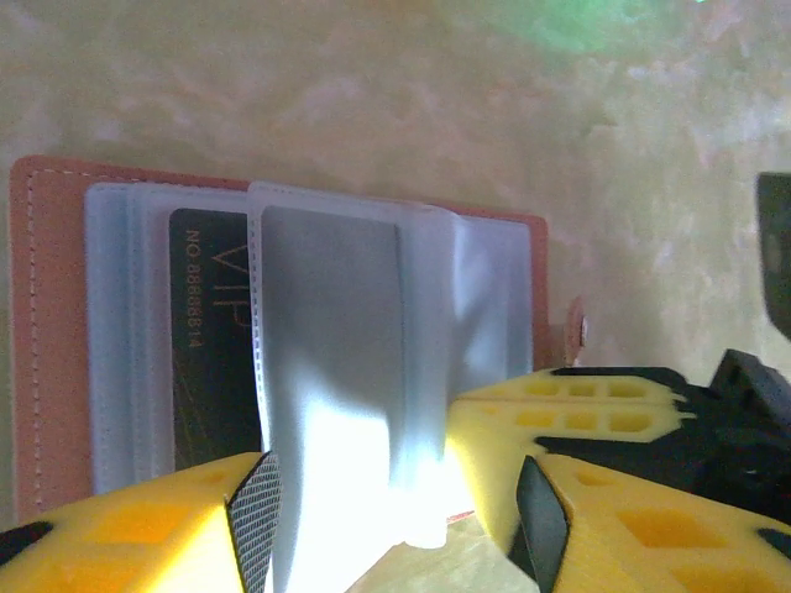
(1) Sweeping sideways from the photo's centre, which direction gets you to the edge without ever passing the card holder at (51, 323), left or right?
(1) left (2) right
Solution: (2) right
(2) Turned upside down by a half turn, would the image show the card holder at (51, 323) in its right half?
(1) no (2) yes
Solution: (2) yes
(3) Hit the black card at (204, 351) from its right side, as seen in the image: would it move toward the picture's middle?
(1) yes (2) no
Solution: (2) no
